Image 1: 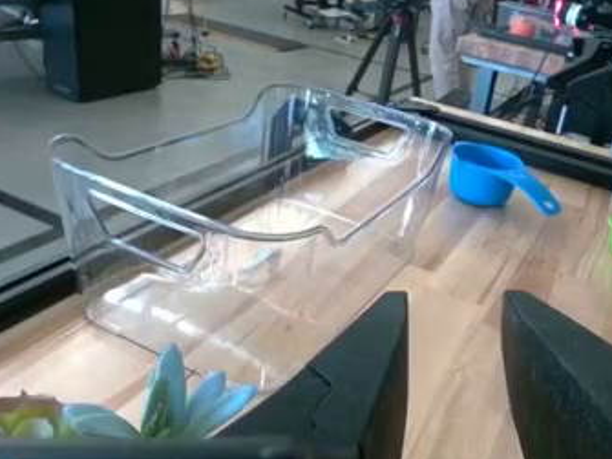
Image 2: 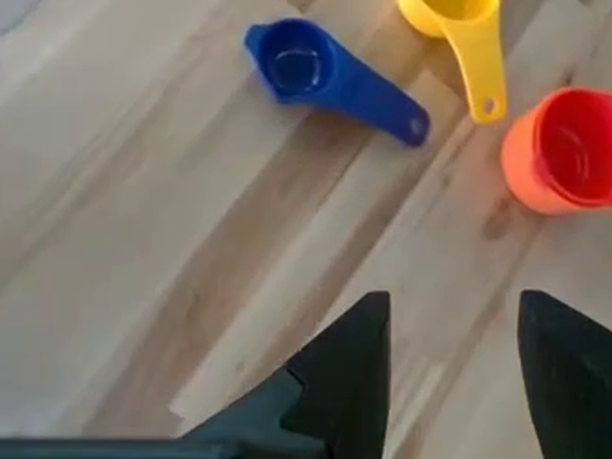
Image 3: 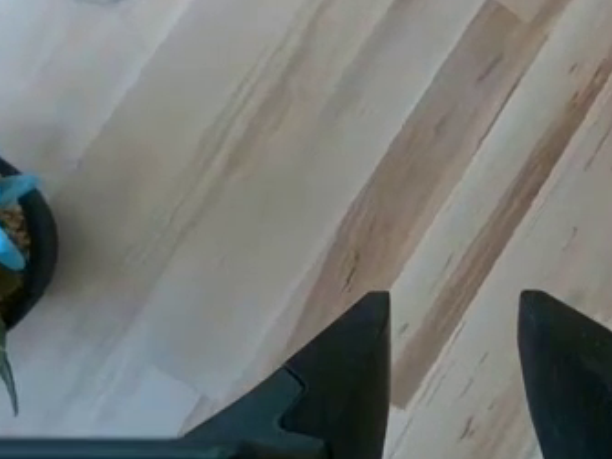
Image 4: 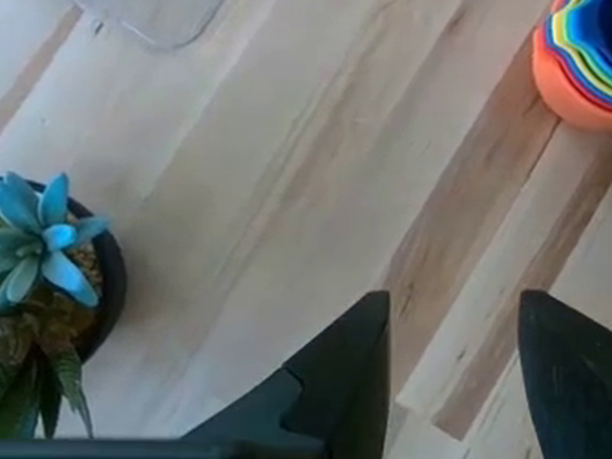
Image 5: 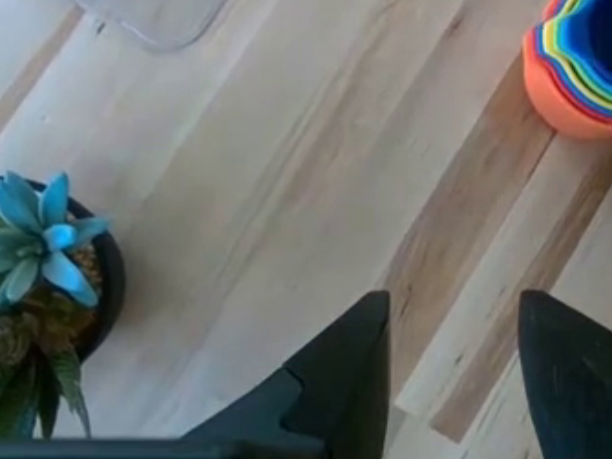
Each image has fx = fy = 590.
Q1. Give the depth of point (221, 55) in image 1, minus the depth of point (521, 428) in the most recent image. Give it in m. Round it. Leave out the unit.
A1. 4.5

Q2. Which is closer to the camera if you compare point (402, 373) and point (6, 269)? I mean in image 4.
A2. point (6, 269)

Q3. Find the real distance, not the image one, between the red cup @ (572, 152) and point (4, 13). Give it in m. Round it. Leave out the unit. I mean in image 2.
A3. 0.4

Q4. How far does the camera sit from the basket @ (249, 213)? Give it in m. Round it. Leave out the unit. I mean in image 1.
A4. 0.5

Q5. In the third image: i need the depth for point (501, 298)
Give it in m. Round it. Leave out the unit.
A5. 0.3

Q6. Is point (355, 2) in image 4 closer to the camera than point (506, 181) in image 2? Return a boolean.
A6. True

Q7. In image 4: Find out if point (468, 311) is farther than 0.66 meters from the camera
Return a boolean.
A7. False

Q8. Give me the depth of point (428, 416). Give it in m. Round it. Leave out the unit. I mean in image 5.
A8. 0.3

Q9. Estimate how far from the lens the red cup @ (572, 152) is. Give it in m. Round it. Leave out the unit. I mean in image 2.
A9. 0.4

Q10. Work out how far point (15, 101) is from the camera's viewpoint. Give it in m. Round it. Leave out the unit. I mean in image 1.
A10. 3.6

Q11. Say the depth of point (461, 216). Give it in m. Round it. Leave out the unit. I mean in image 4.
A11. 0.3

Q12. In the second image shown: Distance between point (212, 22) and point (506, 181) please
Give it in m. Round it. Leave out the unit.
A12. 0.2

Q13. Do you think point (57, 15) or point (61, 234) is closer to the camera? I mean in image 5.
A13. point (61, 234)

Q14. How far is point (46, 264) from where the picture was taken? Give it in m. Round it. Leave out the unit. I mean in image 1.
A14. 0.4

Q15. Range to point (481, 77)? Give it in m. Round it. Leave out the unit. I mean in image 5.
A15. 0.3

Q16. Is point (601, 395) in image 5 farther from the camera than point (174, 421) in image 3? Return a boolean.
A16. False

